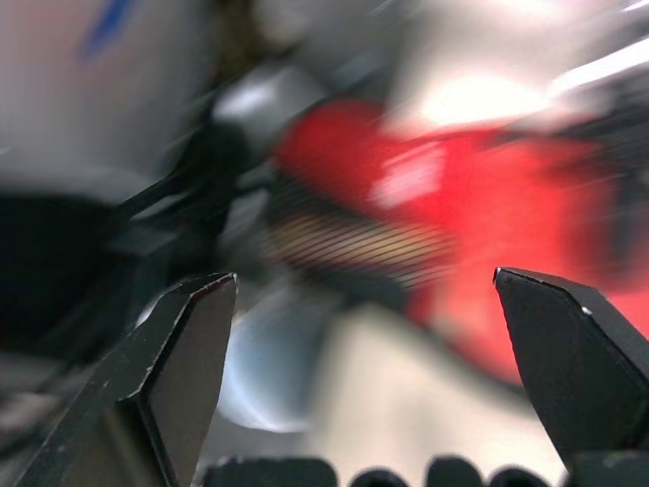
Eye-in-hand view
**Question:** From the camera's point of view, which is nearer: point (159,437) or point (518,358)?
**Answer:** point (159,437)

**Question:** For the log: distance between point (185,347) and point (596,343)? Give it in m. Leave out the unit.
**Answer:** 0.070

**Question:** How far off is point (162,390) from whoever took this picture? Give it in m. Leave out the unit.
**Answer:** 0.062

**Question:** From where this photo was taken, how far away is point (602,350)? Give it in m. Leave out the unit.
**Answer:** 0.065

